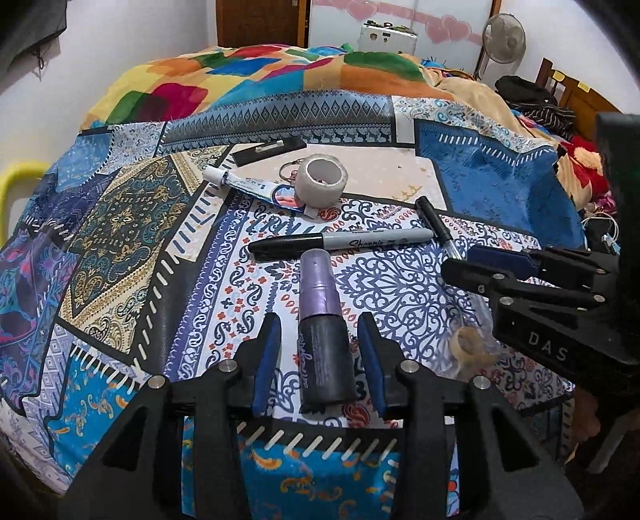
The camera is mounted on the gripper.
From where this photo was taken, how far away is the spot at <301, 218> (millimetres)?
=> Roughly 179 millimetres.
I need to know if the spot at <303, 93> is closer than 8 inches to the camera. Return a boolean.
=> false
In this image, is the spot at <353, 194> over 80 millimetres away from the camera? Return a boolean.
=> true
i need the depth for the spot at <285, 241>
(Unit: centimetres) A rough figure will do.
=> About 16 centimetres.
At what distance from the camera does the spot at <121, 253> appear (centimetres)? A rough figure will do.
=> Looks like 16 centimetres.
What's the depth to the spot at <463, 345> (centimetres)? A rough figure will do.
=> Its depth is about 13 centimetres.
